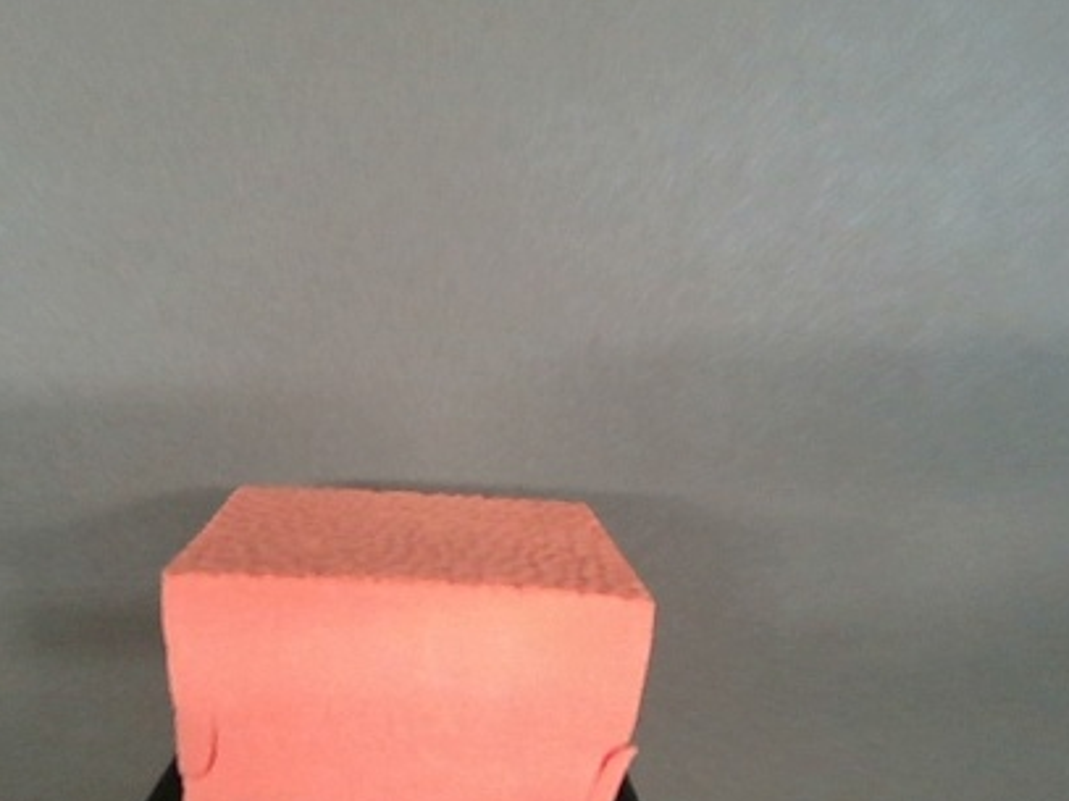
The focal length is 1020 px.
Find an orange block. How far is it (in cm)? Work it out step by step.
Position in the image: (411, 668)
Opposite edges: (182, 768), (626, 768)
Size in pixels = 626 - 182 = 444 px
Physical size ≈ 5.2 cm
Distance = focal length * physical size / size in pixels = 1020 * 5.2 / 444 = 11.9 cm
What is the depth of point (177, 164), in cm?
18.8
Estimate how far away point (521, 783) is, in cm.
11.9
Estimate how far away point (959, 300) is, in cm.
19.9
